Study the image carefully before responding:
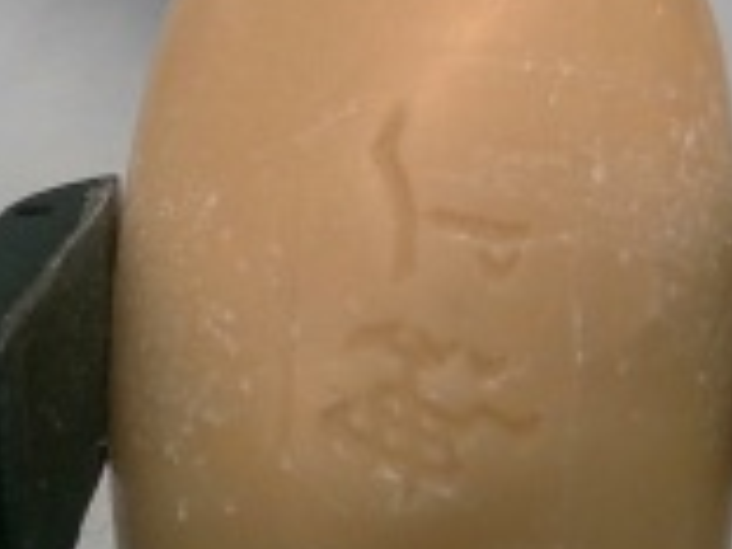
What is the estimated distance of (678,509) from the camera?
8.4 cm

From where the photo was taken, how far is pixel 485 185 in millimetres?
79

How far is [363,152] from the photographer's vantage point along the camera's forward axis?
0.262 feet

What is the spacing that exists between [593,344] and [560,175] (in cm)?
1.4

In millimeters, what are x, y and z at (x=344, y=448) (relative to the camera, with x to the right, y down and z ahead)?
(-2, 13, 77)

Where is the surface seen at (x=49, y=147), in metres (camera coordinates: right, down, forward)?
(-0.064, -0.026, 0.206)

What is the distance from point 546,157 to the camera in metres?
0.08

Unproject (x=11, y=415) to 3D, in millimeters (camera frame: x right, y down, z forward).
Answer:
(-25, 10, 73)

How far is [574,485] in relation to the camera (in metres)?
0.08

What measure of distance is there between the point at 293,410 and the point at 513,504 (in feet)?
0.06

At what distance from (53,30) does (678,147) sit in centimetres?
16.0

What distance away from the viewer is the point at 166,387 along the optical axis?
0.08 m

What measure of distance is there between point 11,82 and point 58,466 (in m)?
0.15

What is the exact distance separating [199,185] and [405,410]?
2.5 centimetres

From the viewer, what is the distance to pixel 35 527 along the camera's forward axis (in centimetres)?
7.7

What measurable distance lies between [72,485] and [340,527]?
0.079 feet

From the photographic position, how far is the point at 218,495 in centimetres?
7.8

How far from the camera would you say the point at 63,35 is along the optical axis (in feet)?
0.69
